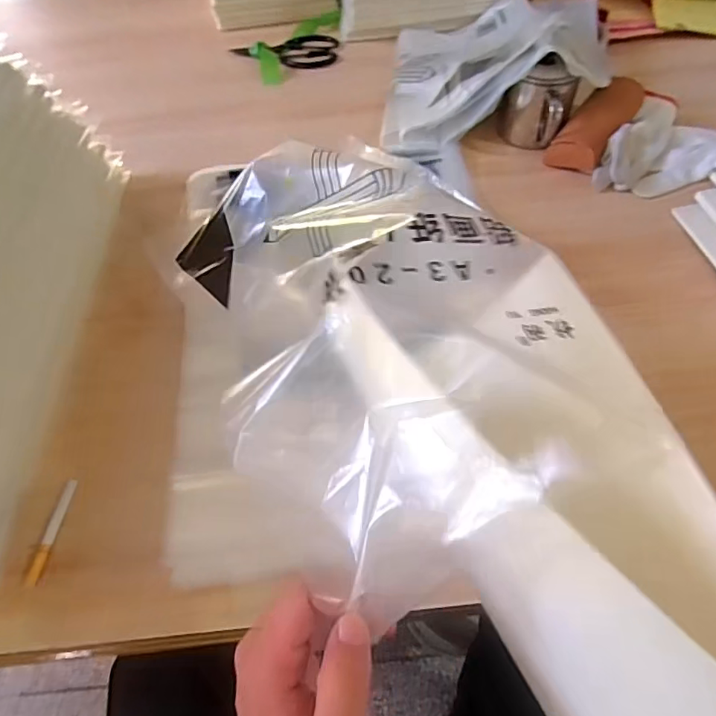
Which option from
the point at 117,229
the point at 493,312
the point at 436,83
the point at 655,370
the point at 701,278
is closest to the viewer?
the point at 493,312

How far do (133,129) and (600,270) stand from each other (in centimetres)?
62.1

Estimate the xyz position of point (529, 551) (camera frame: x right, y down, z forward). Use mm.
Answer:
(82, 92, 248)

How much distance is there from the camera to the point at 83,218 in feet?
1.78

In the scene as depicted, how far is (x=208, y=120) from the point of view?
743 millimetres

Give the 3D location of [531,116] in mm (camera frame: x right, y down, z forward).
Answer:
(216, -301, 649)

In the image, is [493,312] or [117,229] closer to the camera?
[493,312]

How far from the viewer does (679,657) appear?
219mm

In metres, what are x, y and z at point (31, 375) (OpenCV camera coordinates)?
(-0.273, 0.015, 0.436)

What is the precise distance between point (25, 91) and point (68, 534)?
399 millimetres

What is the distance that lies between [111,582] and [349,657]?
0.26 m

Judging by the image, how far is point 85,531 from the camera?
1.371 feet

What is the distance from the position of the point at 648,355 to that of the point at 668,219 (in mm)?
192

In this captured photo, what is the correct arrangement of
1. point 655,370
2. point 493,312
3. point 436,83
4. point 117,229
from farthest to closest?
1. point 436,83
2. point 117,229
3. point 655,370
4. point 493,312

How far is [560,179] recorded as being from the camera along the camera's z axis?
0.64 metres

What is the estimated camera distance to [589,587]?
23.6cm

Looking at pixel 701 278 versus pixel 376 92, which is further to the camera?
pixel 376 92

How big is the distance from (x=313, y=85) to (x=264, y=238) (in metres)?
0.45

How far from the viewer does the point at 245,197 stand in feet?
1.57

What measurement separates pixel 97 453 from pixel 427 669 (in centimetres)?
85.0

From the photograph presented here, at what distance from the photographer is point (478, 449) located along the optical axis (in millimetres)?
236

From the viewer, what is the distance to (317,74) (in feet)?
2.64

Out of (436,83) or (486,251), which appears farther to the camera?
(436,83)
